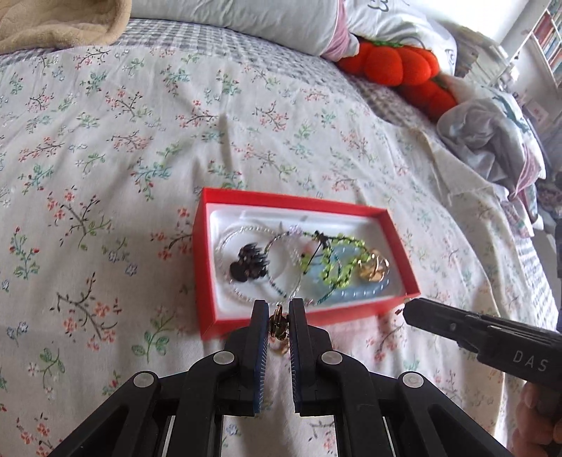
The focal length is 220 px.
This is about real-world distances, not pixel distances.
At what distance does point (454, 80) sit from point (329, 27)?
1.637 ft

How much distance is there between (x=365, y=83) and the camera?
26.19 inches

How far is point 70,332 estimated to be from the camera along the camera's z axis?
0.419ft

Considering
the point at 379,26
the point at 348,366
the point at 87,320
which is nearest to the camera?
the point at 348,366

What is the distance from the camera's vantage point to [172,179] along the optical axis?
0.762 ft

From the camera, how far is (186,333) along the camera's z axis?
0.173 metres

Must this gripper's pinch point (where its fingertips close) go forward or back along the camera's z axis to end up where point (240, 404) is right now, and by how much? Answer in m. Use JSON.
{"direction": "back", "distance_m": 0.067}

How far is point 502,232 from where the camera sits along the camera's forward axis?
0.391 meters

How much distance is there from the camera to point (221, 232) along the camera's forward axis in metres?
0.181

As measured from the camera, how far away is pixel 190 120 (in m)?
0.317

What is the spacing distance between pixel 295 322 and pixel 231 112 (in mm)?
341

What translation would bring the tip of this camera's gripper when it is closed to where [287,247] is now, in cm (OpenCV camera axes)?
(0.4, -2.7, 6.9)

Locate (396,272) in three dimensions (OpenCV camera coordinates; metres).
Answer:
(0.107, 0.034, 0.225)

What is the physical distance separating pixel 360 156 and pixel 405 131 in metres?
0.193

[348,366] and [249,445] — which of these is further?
[249,445]

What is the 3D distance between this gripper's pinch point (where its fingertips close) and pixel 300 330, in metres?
0.040

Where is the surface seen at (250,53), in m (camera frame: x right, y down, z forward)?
(-0.063, -0.367, 0.422)

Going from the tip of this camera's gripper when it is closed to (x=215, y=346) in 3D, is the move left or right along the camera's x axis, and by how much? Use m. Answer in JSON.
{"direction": "left", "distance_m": 0.049}

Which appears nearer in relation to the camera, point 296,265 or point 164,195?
point 296,265

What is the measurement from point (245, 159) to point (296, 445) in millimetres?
283

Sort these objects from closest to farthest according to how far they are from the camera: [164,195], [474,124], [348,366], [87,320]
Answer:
[348,366], [87,320], [164,195], [474,124]

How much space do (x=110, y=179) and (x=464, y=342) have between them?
310 mm

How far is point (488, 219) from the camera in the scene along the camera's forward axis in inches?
16.09

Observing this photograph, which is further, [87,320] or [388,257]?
[388,257]

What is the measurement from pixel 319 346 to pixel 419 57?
2.881 feet

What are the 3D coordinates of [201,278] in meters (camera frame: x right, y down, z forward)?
(-0.054, 0.028, 0.165)

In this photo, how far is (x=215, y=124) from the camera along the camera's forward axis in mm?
328
